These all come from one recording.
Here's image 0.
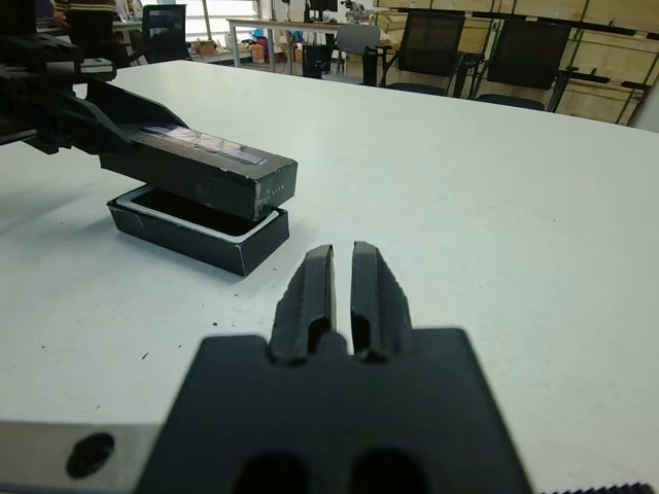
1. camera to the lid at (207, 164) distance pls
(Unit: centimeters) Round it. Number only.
17
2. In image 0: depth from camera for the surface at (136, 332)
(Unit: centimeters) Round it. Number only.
14
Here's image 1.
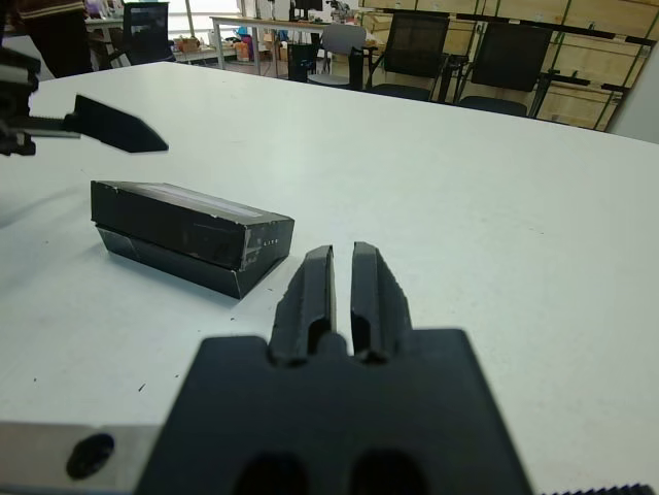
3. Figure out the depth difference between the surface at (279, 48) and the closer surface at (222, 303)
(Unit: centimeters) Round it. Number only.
301
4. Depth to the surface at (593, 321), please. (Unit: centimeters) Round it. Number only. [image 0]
16
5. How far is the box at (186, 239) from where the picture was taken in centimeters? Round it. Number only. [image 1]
17
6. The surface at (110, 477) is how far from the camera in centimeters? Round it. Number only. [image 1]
11
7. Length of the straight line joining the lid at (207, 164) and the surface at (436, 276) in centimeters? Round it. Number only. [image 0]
15
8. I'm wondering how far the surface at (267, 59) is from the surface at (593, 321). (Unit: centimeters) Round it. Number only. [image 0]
393
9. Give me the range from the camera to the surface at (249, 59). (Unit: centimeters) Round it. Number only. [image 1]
323
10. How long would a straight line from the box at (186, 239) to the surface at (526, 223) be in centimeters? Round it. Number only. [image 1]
26
